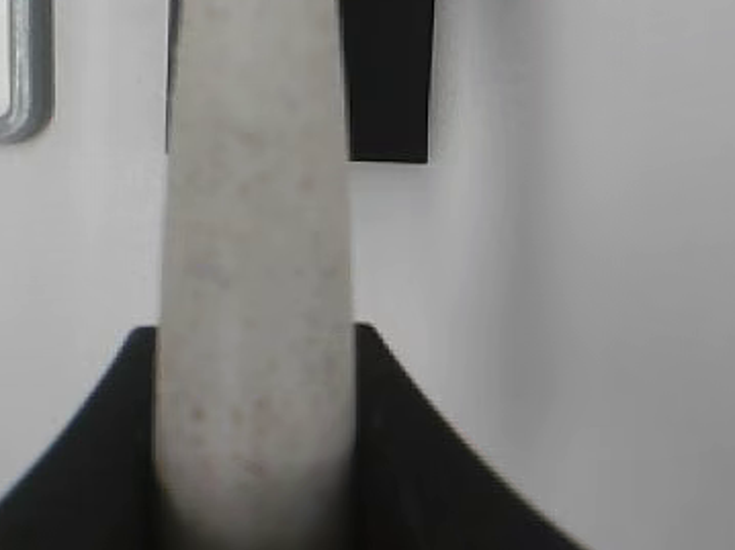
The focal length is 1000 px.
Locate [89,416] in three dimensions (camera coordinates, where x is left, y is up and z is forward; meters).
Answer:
(0.026, -0.013, 0.093)

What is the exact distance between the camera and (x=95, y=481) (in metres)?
0.083

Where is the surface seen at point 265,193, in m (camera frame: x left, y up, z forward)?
(0.009, 0.007, 0.086)

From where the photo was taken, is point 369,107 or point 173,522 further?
point 369,107

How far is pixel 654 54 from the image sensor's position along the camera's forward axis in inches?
11.68

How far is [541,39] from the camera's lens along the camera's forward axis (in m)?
0.296

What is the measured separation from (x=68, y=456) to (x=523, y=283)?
0.233 meters

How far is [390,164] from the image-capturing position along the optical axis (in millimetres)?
301

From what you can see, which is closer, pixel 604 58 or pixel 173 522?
pixel 173 522

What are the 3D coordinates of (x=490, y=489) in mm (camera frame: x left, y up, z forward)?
(-10, -17, 85)

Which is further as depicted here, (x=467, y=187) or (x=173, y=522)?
(x=467, y=187)

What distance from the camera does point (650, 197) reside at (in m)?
0.304

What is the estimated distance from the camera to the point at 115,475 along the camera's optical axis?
0.084 meters

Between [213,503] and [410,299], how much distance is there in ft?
0.734

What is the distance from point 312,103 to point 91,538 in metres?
0.041

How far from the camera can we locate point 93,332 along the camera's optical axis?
309mm

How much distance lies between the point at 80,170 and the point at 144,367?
0.697 feet

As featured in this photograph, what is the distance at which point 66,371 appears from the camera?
0.311 meters

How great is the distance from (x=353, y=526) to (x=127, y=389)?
25 millimetres

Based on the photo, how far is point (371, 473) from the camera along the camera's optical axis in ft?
0.292

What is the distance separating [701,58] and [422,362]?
0.120 meters
